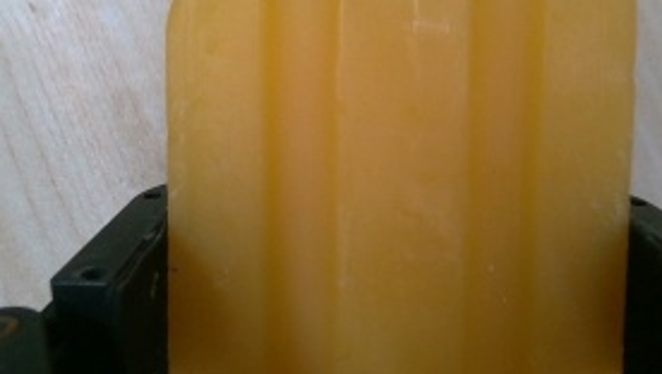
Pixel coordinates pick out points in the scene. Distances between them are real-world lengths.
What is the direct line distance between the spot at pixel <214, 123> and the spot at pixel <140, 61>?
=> 45 mm
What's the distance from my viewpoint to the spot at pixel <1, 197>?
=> 108 mm
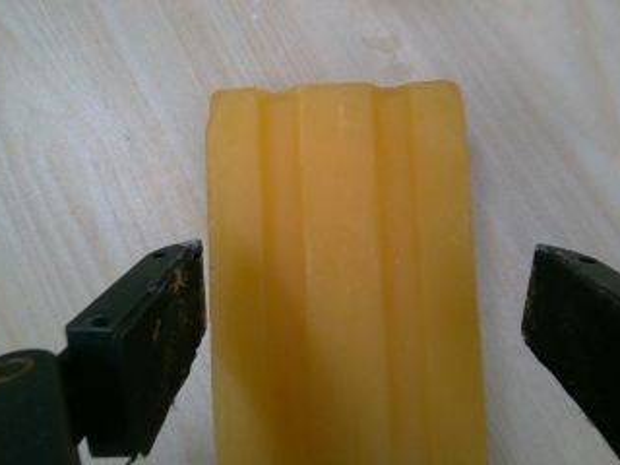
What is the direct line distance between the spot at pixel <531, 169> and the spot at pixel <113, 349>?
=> 138 mm
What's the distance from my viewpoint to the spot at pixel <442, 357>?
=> 113 mm
